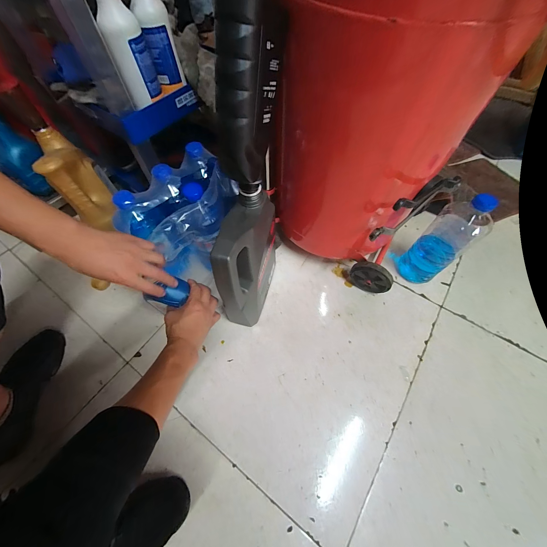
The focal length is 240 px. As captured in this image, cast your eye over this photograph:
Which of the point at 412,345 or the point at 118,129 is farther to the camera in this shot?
the point at 412,345

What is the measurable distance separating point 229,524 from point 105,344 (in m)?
0.50

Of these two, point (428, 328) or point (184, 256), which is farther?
point (428, 328)

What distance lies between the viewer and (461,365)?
604 mm

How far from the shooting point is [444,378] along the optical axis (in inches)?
22.91

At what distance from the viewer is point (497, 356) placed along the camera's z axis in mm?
620

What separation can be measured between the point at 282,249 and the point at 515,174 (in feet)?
3.59

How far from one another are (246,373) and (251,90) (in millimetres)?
556

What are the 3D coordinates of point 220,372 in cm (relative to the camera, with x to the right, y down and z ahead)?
(-13.0, 24.4, 58.1)

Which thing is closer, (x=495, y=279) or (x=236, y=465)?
(x=236, y=465)

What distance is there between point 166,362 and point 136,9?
61.6 cm

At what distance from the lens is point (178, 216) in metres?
0.47

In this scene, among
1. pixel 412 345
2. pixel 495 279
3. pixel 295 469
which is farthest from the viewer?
pixel 495 279

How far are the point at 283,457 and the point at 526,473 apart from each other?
1.700 ft

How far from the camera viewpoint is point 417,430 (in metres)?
0.53

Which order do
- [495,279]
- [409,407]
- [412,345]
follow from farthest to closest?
1. [495,279]
2. [412,345]
3. [409,407]

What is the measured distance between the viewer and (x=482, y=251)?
0.79 meters

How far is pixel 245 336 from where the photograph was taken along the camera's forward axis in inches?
24.55

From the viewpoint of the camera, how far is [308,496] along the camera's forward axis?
0.48m

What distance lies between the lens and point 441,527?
0.46 metres

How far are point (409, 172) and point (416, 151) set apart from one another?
0.137ft

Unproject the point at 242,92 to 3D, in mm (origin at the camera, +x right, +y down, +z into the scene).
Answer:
(-38, -222, 289)

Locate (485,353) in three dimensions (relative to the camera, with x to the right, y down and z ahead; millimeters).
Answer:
(559, 210, 621)
